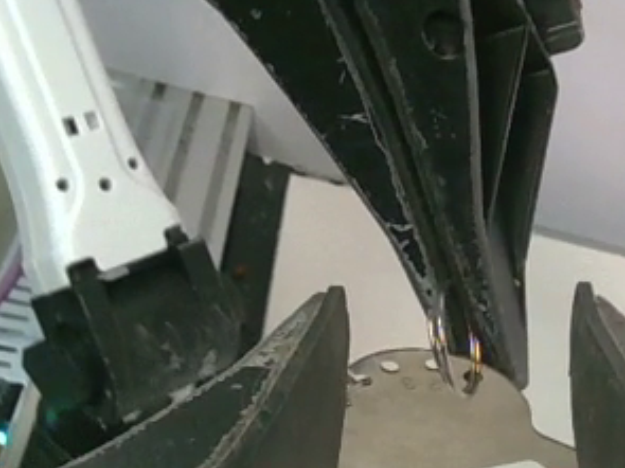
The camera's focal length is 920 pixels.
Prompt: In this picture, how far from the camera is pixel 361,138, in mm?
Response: about 177 millimetres

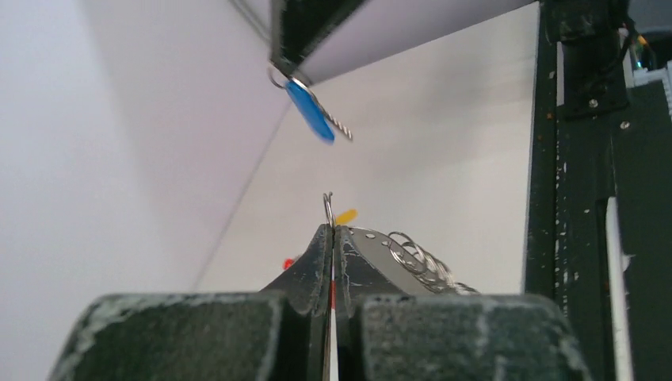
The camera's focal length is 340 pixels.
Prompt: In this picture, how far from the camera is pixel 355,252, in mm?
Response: about 109 millimetres

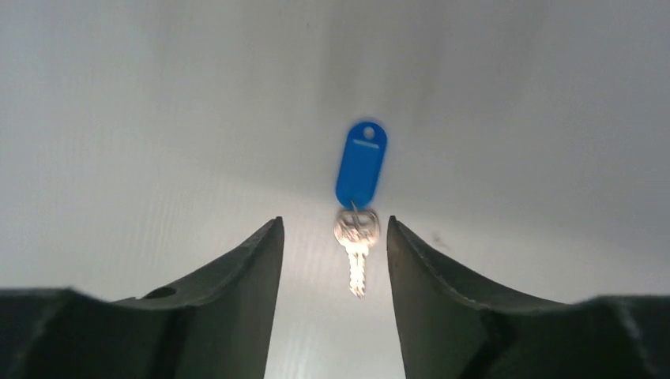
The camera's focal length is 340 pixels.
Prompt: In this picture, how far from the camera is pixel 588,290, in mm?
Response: about 192 millimetres

